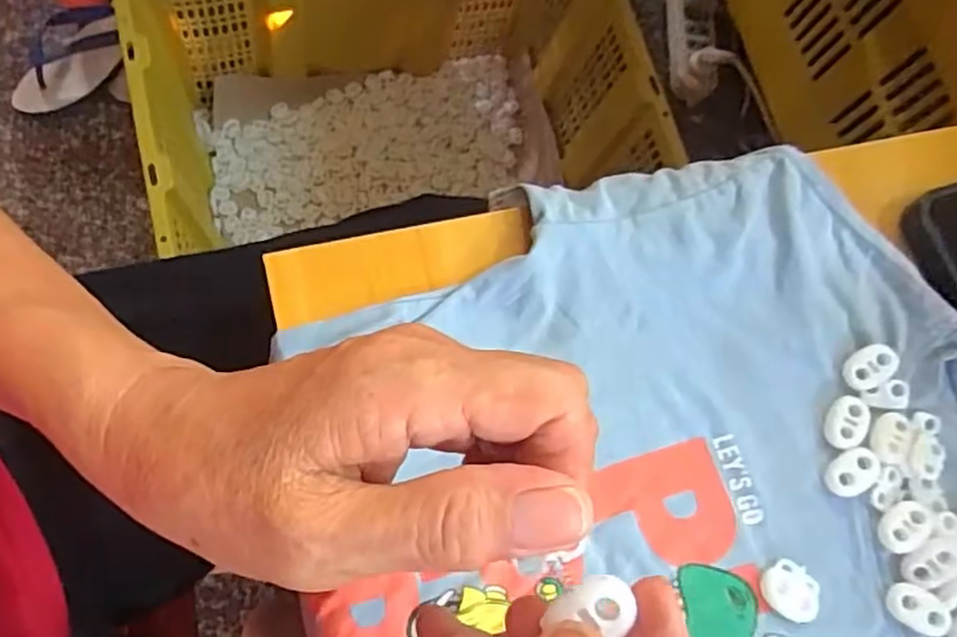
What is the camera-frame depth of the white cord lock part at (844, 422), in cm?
29.9
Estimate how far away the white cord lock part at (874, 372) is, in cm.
30.3
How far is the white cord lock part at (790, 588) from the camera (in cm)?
27.9
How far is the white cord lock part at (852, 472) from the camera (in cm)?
29.3
